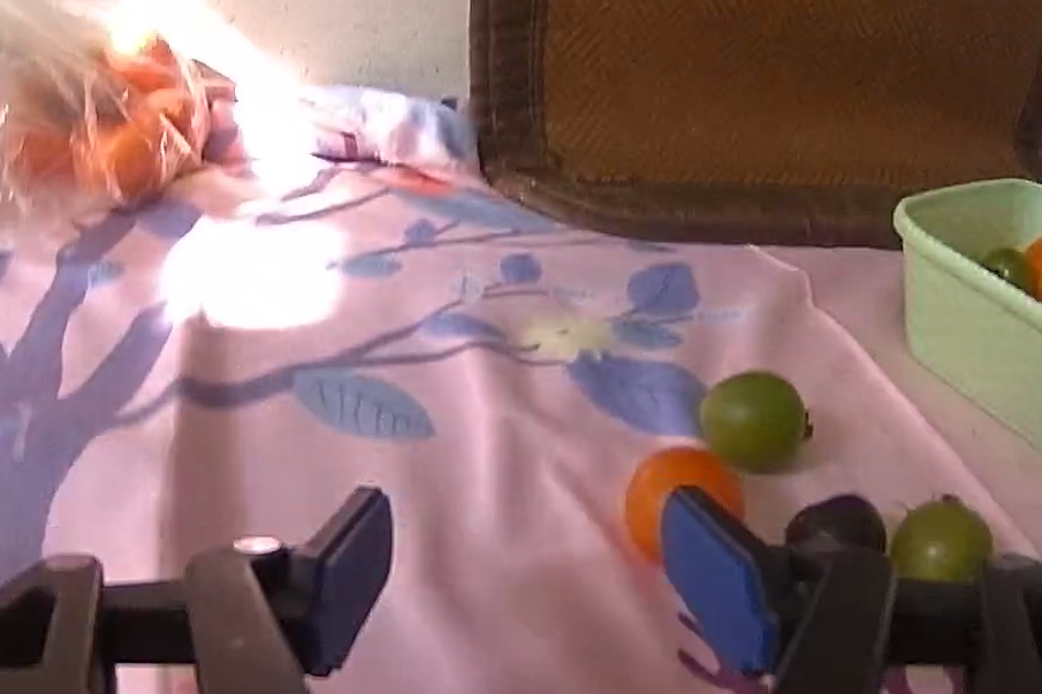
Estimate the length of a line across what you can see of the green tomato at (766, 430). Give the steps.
True size: about 3.2 cm
Edge pixels: (715, 384), (796, 458)
Apparent size = sqrt((796 - 715)^2 + (458 - 384)^2) = 110 px
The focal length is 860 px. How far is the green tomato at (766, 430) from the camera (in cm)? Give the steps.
Distance from the camera = focal length * true size / apparent size = 860 * 3.2 / 110 = 25.0 cm
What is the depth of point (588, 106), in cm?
43.1
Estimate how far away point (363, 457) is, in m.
0.22
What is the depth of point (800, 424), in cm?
23.7
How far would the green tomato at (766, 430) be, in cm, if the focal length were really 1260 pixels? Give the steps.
Distance from the camera = focal length * true size / apparent size = 1260 * 3.2 / 110 = 36.7 cm
